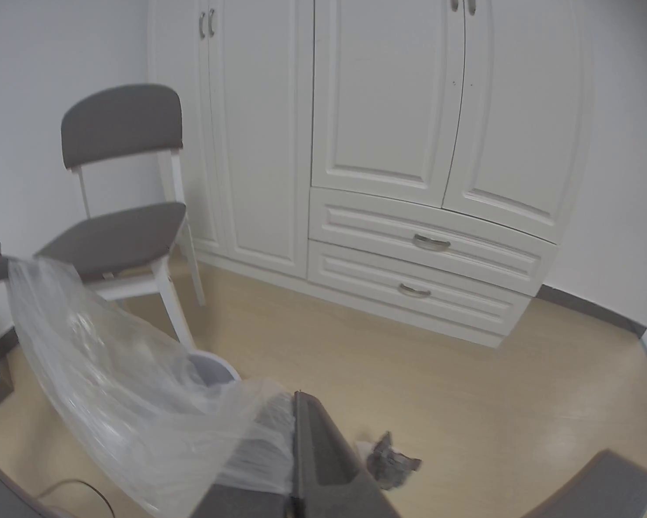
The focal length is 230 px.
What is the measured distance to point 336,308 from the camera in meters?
0.90

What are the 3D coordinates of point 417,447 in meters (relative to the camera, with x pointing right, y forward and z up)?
(0.253, 0.443, -0.456)

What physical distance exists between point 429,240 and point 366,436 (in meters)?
0.56

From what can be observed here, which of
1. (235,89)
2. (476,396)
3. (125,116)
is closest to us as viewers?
(125,116)

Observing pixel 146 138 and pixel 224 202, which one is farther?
pixel 224 202

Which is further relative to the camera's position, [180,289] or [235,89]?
[180,289]

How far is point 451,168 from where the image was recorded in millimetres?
569

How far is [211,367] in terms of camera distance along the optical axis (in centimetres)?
37.7

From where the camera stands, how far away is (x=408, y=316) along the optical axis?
2.708ft

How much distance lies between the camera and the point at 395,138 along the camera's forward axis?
58.5 centimetres

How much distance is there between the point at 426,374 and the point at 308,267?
559 millimetres

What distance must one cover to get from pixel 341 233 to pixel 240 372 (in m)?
0.54

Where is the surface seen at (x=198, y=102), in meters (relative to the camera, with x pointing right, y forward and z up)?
(-0.453, 0.696, 0.612)

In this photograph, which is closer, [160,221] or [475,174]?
[160,221]

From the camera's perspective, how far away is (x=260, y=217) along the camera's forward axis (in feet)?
2.78

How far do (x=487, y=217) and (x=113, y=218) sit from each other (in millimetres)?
1033

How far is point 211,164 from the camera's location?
807 millimetres

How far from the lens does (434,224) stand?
64.2cm

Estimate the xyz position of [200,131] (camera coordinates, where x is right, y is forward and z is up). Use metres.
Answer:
(-0.460, 0.750, 0.512)

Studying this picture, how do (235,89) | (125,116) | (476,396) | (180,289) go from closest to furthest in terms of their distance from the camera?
(125,116)
(476,396)
(235,89)
(180,289)

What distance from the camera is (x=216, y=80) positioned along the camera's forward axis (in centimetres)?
63.9

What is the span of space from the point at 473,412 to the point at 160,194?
1.74 m

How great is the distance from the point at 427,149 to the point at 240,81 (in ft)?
2.04
